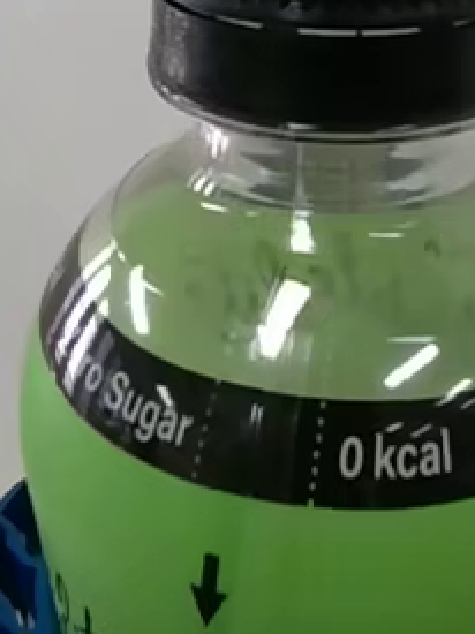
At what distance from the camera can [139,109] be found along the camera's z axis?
1.399 feet

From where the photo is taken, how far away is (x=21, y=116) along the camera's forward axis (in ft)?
1.54

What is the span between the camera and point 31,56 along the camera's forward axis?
447 mm

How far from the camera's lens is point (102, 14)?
415 mm
